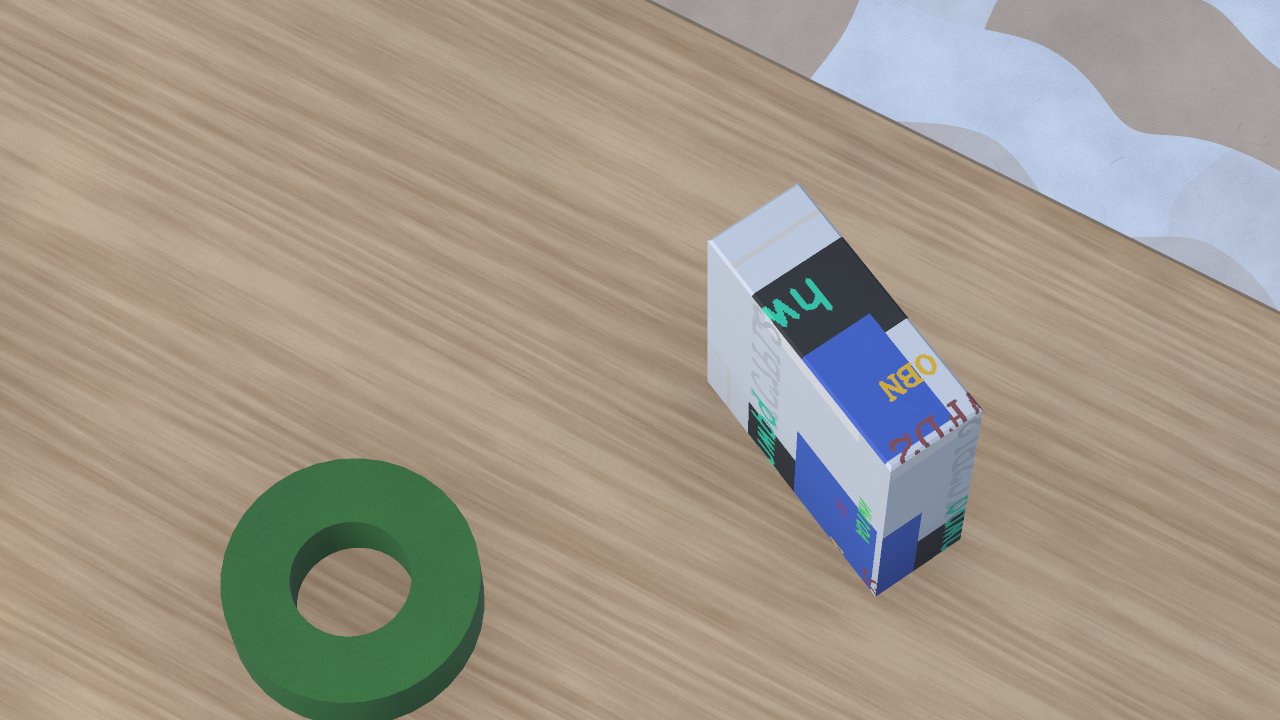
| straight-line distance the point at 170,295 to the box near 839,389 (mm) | 213 |
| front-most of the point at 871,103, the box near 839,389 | box near 839,389 |
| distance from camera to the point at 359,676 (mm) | 949 |
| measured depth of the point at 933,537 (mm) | 963 |
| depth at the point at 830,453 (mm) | 933 |
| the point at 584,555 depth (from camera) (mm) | 982 |
